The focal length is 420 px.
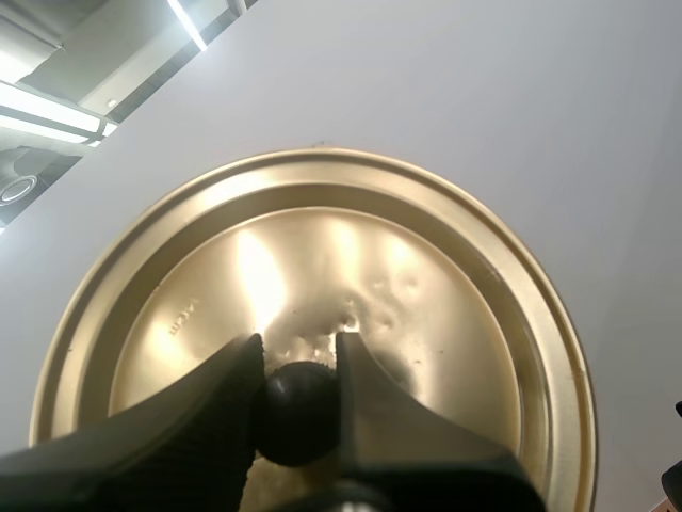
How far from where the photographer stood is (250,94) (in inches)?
14.87

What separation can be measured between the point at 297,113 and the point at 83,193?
205 millimetres

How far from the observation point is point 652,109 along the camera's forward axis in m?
0.456

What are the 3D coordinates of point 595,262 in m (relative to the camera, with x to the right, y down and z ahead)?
(0.289, 0.009, 0.483)

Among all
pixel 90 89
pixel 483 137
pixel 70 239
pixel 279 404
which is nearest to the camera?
pixel 279 404

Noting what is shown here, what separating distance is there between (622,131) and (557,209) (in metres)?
0.111

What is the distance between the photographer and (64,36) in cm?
223.6

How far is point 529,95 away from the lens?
0.429m

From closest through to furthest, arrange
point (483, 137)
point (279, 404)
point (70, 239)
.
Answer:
1. point (279, 404)
2. point (70, 239)
3. point (483, 137)

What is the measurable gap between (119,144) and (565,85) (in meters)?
0.447

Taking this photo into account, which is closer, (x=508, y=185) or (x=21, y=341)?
(x=21, y=341)

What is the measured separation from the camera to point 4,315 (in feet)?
1.220

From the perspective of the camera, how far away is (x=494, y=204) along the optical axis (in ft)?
1.461

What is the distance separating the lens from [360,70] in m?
0.391

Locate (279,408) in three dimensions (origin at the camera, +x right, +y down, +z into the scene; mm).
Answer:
(-19, 42, 113)

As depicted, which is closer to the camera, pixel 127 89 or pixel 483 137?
pixel 483 137

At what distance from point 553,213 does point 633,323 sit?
185mm

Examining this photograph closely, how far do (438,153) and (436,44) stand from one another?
0.339 feet

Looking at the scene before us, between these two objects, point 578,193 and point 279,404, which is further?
point 578,193

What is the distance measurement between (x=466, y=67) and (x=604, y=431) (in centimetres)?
48.4

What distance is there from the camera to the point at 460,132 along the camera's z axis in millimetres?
423

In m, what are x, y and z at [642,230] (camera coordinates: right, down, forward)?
(0.346, -0.028, 0.484)

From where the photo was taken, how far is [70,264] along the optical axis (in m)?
0.367
